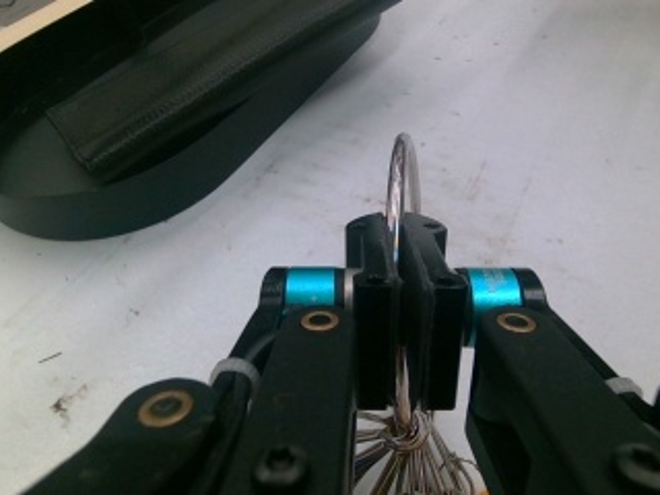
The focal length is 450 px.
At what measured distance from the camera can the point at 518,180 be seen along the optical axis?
0.693 feet

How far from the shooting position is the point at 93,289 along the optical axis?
19.5cm

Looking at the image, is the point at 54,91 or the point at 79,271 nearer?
the point at 79,271

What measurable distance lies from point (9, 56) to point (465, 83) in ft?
0.856

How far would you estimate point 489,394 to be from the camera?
0.071 metres

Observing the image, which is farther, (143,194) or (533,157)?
(533,157)

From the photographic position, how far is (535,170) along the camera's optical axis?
21.4 centimetres

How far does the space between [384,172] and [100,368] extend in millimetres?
149

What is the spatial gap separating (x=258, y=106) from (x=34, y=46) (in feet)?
0.501

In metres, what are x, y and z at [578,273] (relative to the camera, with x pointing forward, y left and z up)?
(0.178, -0.102, -0.011)

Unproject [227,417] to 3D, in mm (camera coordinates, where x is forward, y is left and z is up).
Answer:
(62, 14, -23)

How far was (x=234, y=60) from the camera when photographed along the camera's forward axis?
0.208 metres

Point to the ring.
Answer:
(405, 174)

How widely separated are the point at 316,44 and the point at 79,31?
168mm

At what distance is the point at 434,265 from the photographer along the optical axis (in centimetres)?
8.7

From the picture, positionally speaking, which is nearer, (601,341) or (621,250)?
(601,341)

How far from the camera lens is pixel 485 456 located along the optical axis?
73mm

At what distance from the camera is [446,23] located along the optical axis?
0.302 metres
